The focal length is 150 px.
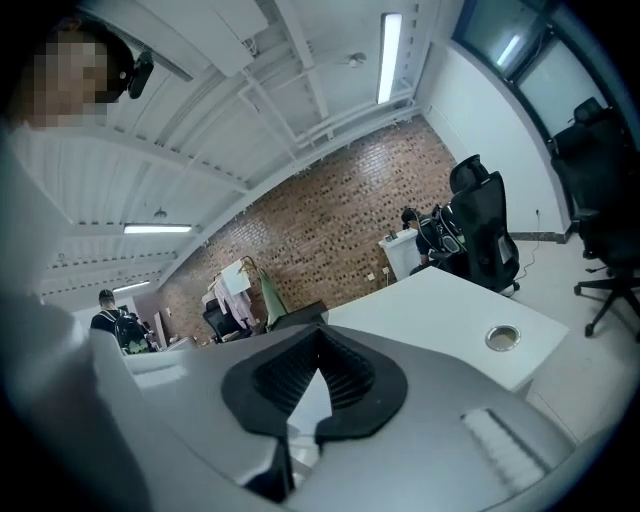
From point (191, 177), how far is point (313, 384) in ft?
8.922

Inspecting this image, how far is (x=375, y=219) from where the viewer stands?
211.6 centimetres

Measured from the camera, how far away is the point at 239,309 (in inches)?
89.41

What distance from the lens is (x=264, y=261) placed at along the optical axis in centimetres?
256.5

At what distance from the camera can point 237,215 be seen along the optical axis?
2633mm

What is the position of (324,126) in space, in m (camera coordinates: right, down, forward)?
(0.056, -1.734, 1.776)

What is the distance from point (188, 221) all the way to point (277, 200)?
205.6 centimetres

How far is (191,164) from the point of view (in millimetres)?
1313

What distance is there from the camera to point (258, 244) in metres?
2.570

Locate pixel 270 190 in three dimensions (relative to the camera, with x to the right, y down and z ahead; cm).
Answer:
(-87.1, -102.6, 245.3)

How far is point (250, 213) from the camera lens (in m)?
2.567

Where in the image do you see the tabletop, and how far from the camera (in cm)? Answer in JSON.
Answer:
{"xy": [449, 304], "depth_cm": 31.6}

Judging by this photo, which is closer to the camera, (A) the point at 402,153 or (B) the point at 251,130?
(B) the point at 251,130

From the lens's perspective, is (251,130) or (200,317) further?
(200,317)

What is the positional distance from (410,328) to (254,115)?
2339 millimetres

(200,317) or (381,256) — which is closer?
(381,256)

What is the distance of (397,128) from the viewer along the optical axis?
1913mm

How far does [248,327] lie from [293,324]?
2.186 m
